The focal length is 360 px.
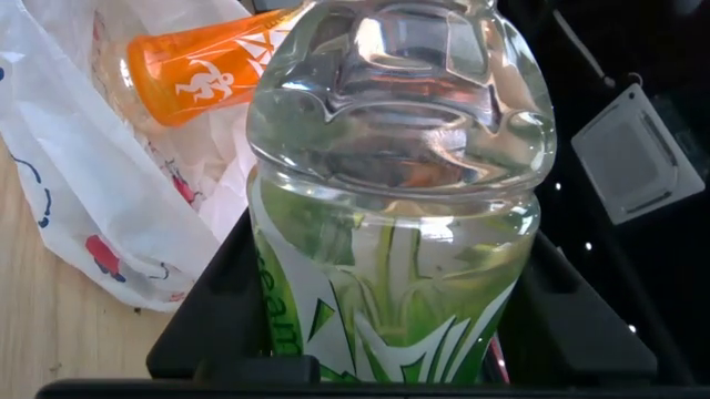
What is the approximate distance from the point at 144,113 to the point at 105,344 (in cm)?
17.2

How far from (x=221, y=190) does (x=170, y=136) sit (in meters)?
0.074

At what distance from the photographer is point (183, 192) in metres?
0.343

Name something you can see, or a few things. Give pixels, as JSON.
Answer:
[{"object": "clear bottle", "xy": [399, 200]}]

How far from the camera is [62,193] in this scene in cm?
15.5

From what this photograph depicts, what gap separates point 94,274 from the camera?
0.566 ft

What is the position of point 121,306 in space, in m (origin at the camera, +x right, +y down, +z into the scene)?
(-0.129, 0.059, 0.200)

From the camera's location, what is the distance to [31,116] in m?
0.140

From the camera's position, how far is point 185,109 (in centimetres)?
28.3

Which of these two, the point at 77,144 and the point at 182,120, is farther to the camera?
the point at 182,120

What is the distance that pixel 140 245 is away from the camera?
0.613ft

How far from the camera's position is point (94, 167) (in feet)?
0.533

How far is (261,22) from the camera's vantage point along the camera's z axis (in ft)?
0.892

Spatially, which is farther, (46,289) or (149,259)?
(149,259)

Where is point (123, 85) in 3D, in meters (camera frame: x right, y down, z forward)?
(-0.169, -0.084, 0.264)

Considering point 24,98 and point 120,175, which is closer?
point 24,98

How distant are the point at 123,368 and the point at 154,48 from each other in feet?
0.712

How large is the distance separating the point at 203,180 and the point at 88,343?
0.739ft
